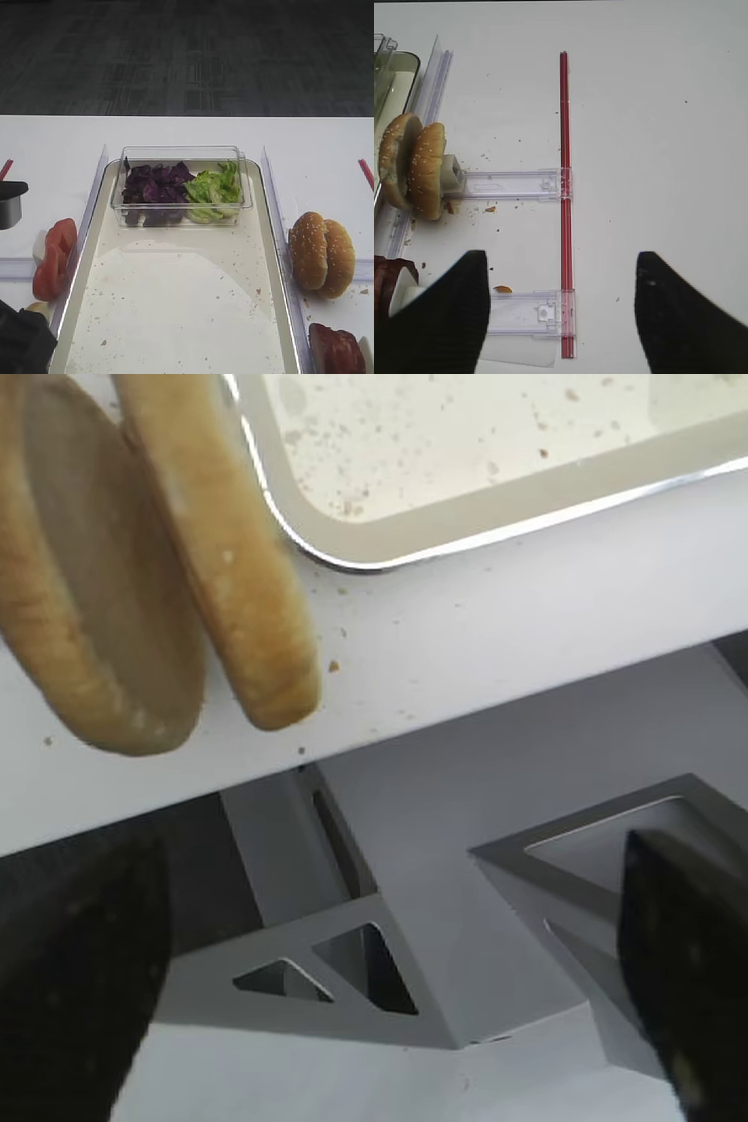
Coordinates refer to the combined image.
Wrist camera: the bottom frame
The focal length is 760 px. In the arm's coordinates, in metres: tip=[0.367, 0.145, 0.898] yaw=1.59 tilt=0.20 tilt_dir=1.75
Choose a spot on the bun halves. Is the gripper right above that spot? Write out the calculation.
Bun halves: at (132, 547)
Spot straight below the gripper: (309, 664)
Error right in the picture ≈ -0.043 m
Error up in the picture ≈ 0.044 m
Picture right, in the arm's axes = (cos(yaw), sin(yaw)) = (cos(1.59), sin(1.59)) = (-0.019, 1.000)
Picture up, in the arm's axes = (-sin(yaw), cos(yaw)) = (-1.000, -0.019)
Move = error right × picture right + error up × picture up = -0.043 × (-0.019, 1.000) + 0.044 × (-1.000, -0.019) = (-0.043, -0.044) m
Goal = tip + move = (0.367, 0.145) + (-0.043, -0.044) = (0.324, 0.101) m
Length of the move = √((-0.043)² + (-0.044)²) = 0.062 m
Lined up (within 0.02 m)? 0.062 ≥ 0.02, so no
